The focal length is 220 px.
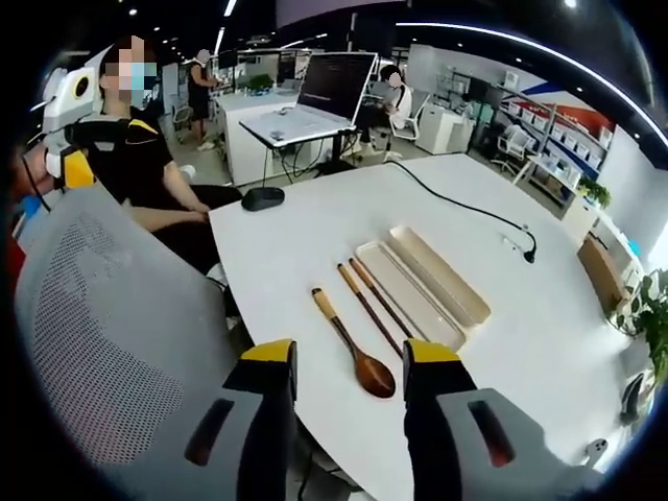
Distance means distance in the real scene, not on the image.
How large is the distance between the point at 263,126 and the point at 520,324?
85.2 cm

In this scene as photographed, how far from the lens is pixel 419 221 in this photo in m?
0.485

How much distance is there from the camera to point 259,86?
2.179 metres

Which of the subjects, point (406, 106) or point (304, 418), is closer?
point (304, 418)

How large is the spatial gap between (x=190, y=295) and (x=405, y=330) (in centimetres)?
35.0

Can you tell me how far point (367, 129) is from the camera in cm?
202.6

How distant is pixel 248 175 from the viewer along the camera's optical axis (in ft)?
6.393

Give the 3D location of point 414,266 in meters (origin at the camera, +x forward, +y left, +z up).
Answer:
(0.377, -0.125, -0.035)

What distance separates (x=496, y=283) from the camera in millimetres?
373

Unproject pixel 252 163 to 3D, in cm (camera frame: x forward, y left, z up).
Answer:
(189.5, 89.6, 80.9)

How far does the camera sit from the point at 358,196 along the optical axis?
1.747ft

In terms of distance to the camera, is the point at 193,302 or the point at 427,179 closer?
the point at 193,302

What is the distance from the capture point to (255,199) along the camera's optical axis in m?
0.449

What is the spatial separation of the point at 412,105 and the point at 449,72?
343.6 cm

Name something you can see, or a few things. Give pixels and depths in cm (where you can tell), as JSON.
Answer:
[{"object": "table", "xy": [313, 235], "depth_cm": 41.9}, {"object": "spoon", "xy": [351, 347], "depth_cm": 26.7}, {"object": "black cable", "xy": [460, 205]}, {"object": "lid", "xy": [444, 272], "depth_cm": 36.2}, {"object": "mouse", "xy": [261, 199], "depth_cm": 45.5}]

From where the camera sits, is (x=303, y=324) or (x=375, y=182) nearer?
(x=303, y=324)

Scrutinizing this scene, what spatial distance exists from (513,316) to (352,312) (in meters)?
0.317

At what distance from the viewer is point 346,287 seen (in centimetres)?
34.1
